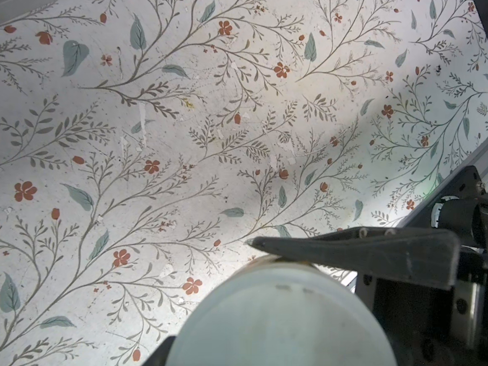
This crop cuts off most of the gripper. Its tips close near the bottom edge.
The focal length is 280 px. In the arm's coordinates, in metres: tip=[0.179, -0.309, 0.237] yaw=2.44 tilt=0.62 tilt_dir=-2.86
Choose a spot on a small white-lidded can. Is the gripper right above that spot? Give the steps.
Small white-lidded can: at (281, 356)
Going straight down, the gripper lands at: (277, 353)
Gap right in the picture ≈ -0.003 m
Gap up in the picture ≈ 0.005 m
Picture right, in the arm's axes = (cos(yaw), sin(yaw)) = (cos(2.44), sin(2.44)) = (-0.764, 0.645)
Picture up, in the arm's axes = (-sin(yaw), cos(yaw)) = (-0.645, -0.764)
Move = gap right × picture right + gap up × picture up = -0.003 × (-0.764, 0.645) + 0.005 × (-0.645, -0.764) = (-0.001, -0.006) m
New position = tip + move = (0.179, -0.309) + (-0.001, -0.006) = (0.178, -0.315) m
Length of the move = √((-0.001)² + (-0.006)²) = 0.006 m
Lined up (within 0.02 m)? 0.006 < 0.02, so yes
